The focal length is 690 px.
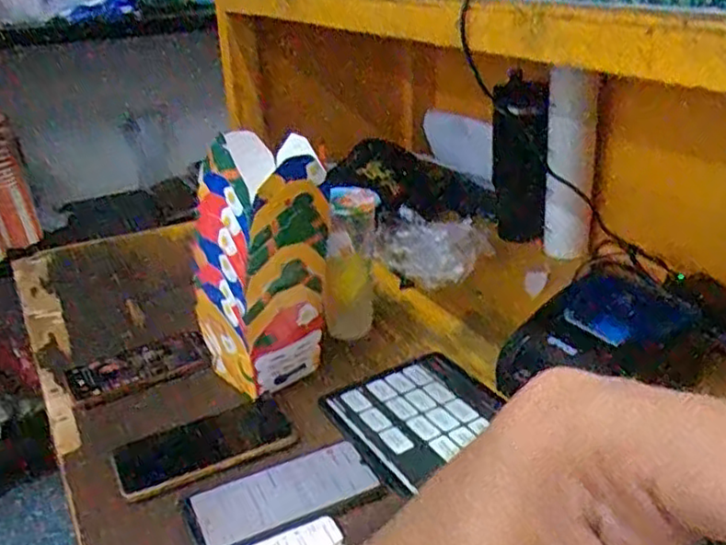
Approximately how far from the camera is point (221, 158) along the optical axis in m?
0.65

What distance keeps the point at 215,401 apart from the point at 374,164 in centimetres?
53.8

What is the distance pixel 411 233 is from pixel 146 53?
3.565 ft

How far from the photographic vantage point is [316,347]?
2.547 ft

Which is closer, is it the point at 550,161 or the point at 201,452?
the point at 201,452

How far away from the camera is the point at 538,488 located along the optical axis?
127 mm

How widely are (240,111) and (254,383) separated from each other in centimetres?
59.6

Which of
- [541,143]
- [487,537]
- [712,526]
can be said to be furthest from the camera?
[541,143]

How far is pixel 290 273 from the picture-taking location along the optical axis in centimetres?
69.3

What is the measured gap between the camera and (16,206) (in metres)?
1.60

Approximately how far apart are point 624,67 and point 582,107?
1.786ft

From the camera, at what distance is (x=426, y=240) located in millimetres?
1046

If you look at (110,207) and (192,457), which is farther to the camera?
(110,207)

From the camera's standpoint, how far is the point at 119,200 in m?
1.83

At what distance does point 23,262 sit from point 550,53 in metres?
0.92

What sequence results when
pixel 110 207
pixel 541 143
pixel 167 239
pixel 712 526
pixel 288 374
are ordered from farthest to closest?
1. pixel 110 207
2. pixel 167 239
3. pixel 541 143
4. pixel 288 374
5. pixel 712 526

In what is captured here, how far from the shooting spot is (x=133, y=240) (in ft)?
3.60

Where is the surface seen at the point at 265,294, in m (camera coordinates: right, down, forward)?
(-0.098, 0.022, 0.693)

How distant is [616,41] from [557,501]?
0.40 meters

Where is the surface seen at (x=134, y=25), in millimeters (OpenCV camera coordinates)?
(-581, -629, 1754)

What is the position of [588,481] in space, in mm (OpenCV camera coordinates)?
(40, 37, 122)

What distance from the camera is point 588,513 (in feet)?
0.41

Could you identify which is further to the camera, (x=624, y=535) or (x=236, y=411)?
(x=236, y=411)
